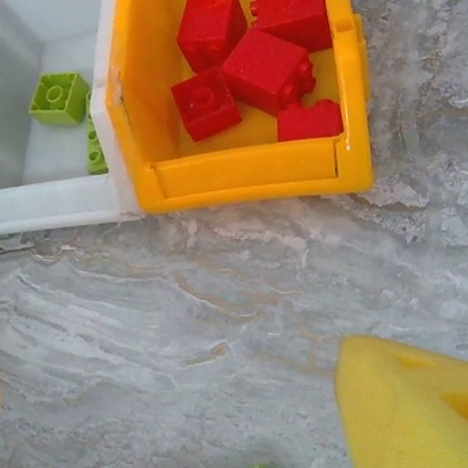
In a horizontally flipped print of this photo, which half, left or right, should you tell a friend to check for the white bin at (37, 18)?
Right.
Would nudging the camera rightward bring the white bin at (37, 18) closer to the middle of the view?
No.
